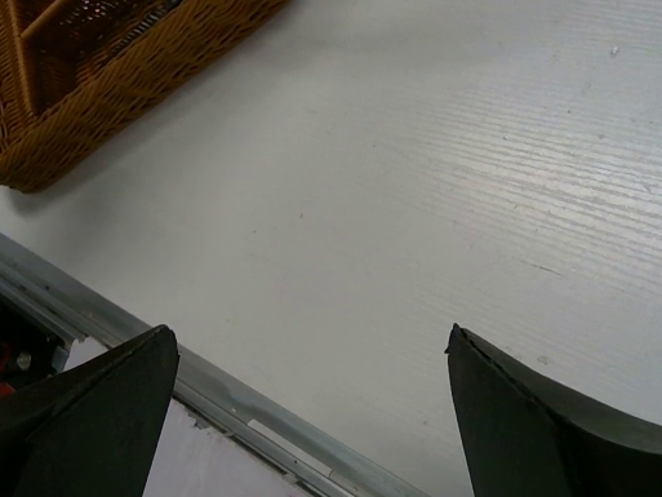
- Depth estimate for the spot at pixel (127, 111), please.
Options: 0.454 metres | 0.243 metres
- 0.454 metres
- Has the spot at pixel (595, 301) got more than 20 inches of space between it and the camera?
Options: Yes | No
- No
